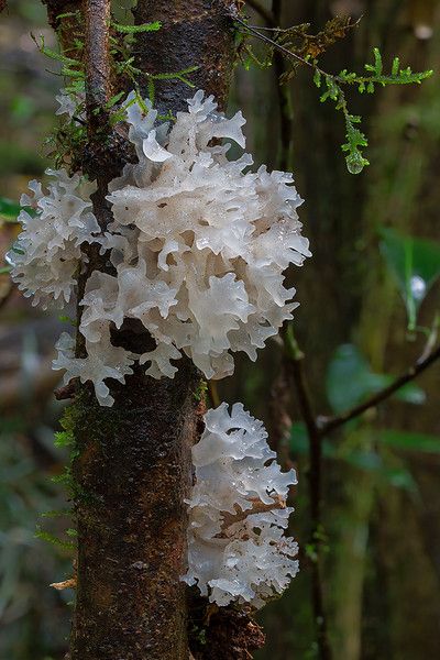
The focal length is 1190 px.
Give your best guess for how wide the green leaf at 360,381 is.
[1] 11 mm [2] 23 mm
2

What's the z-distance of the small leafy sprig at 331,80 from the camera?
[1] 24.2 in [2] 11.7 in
2

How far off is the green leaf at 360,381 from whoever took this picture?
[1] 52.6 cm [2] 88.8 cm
1

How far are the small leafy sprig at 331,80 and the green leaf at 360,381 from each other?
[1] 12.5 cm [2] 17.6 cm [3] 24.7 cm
3

